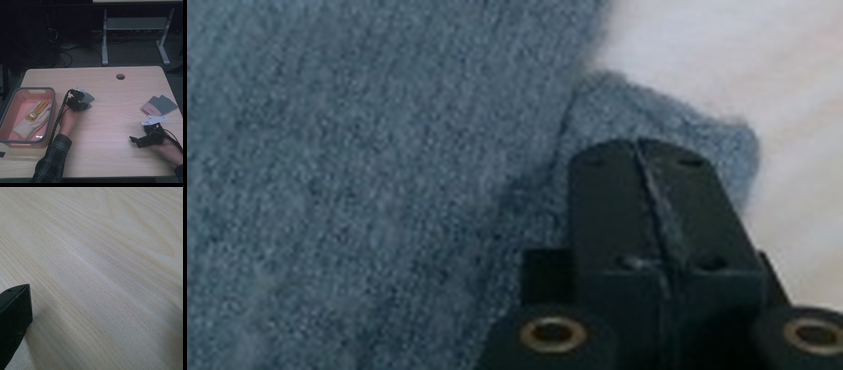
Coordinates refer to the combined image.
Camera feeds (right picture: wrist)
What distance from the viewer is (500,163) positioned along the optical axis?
0.103 metres

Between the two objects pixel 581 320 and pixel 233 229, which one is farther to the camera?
pixel 233 229

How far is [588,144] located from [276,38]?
4.5 centimetres

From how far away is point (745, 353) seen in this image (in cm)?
7.4

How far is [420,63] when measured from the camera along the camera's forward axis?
4.26 inches

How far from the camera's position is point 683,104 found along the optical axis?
0.124 meters

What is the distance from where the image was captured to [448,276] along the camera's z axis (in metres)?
0.098

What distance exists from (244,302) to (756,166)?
0.246 feet

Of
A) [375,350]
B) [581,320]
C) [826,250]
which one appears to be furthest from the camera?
[826,250]

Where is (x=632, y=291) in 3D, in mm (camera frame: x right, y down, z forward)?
(12, 10, 78)

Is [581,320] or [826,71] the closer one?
[581,320]

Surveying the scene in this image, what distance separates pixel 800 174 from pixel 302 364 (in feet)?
0.251

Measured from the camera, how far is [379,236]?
9.8 centimetres

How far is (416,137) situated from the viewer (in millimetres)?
103

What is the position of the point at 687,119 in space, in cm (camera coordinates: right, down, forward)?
(2.7, -1.0, 12.3)

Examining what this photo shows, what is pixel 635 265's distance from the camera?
7.9 centimetres
